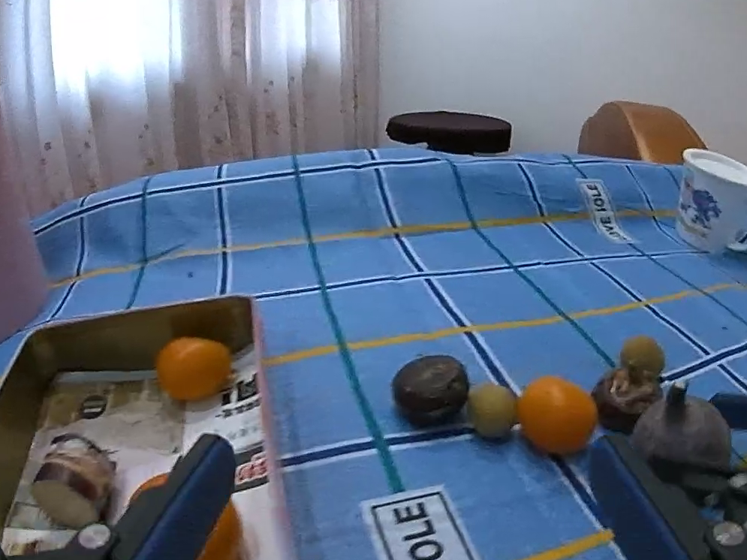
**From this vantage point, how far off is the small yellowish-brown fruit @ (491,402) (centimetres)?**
I'd estimate 21 centimetres.

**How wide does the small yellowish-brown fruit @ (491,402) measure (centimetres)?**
2 centimetres wide.

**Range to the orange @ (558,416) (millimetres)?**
About 195 millimetres.

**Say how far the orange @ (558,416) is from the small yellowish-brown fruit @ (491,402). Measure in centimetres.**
About 3 centimetres, straight-line.

